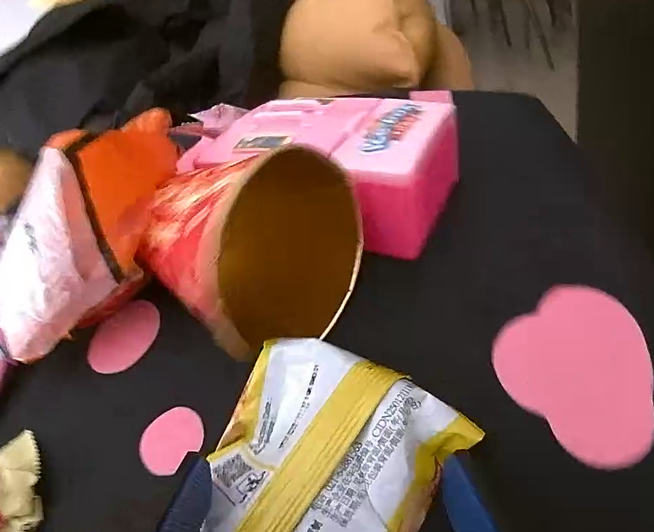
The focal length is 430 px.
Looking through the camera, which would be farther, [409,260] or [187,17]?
[187,17]

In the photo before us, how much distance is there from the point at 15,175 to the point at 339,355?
1.968ft

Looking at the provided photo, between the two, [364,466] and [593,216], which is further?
[593,216]

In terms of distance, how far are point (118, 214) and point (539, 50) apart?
2412 mm

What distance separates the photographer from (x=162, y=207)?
0.158 m

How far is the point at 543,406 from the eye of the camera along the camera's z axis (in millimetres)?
123

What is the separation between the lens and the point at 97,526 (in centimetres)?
12.0

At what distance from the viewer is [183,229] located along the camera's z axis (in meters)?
0.139

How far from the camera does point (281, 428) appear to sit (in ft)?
0.357

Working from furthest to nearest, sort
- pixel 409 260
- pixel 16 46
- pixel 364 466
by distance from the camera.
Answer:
1. pixel 16 46
2. pixel 409 260
3. pixel 364 466

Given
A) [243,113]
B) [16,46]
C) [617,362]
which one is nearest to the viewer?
[617,362]

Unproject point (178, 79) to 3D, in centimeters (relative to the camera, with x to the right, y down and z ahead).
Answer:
(-15.8, -21.0, 42.5)

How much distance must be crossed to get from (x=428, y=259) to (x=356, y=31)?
0.258m

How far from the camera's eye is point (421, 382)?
0.457 feet

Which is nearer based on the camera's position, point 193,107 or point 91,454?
point 91,454

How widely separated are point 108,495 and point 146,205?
113 mm

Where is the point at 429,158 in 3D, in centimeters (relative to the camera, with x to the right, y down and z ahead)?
(4.1, -4.4, 16.9)

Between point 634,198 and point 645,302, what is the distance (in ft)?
1.216

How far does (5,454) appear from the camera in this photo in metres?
0.134

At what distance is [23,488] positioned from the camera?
123mm

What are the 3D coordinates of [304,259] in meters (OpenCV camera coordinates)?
(-0.008, -0.002, 0.160)

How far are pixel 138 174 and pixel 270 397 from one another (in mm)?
104

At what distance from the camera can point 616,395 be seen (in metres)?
0.118
